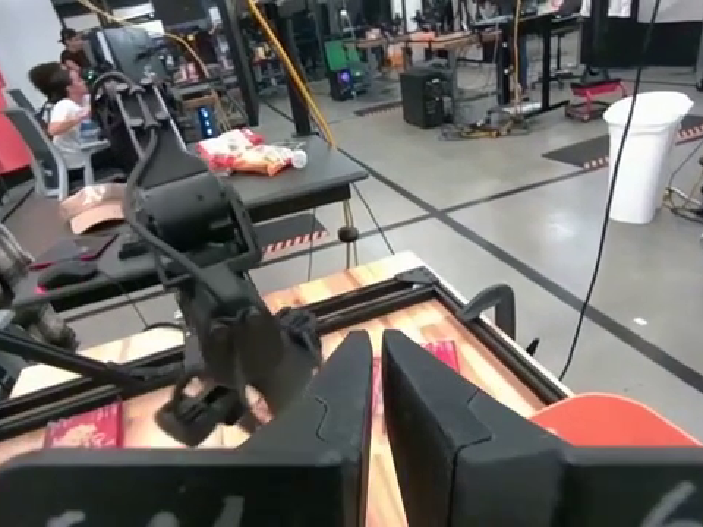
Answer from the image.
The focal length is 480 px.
I want to know how far the point at (563, 226) is from the camera. I need it in m. Digits only. -> 2.81
How far is the point at (514, 267) from me, looking through this camera, in m? Digits only. -> 2.50
Could you estimate how far the point at (443, 78) is from the camera, in m? Digits only. -> 5.18
Tell me how far it is between the point at (656, 179) and the point at (16, 106). I need it in m. Digits only. -> 4.06
What depth does the camera see the point at (656, 179) at, in m? Digits only. -> 2.59
depth of the point at (30, 321)
I need it in m. Digits only. -> 1.36
How much distance separates the camera from the point at (615, 50), in m? Digits only. -> 5.30
